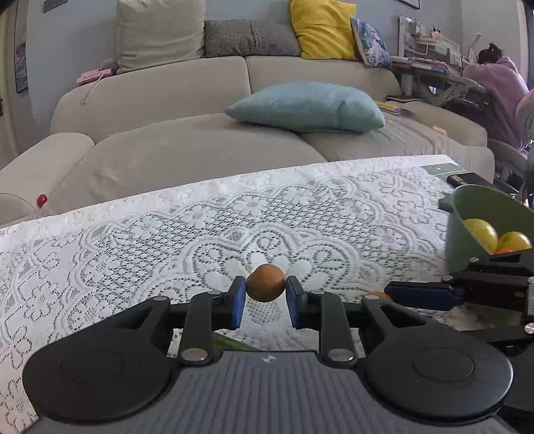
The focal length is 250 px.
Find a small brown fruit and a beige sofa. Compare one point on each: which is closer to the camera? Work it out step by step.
Small brown fruit: pixel (266, 283), depth ≈ 14.8 cm
Beige sofa: pixel (200, 144), depth ≈ 57.3 cm
Compare the depths: 14.8 < 57.3
Answer: small brown fruit
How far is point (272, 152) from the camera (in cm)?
54.2
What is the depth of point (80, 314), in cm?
19.0
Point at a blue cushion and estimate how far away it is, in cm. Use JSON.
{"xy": [307, 107], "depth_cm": 62.2}
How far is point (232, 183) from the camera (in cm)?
41.1
